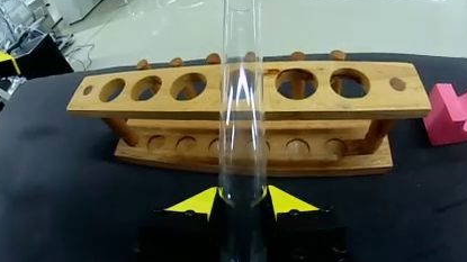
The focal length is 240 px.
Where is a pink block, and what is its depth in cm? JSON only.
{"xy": [451, 110], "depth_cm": 14.2}
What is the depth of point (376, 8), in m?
1.806
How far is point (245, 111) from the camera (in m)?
0.101
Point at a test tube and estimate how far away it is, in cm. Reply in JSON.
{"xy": [242, 136], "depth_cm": 9.9}
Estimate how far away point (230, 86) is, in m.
0.104
